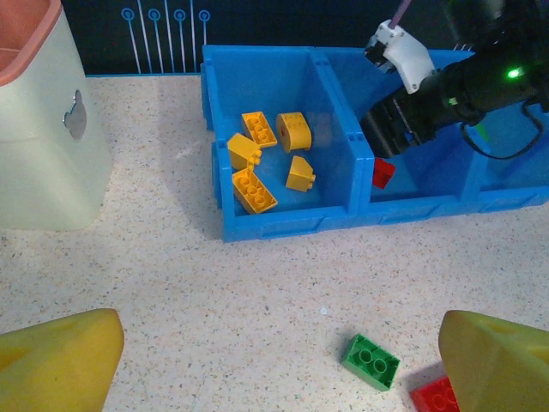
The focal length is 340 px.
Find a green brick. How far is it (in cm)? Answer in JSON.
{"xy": [371, 361], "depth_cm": 32.9}
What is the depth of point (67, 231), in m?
0.377
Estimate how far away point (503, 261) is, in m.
0.441
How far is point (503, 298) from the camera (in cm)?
41.0
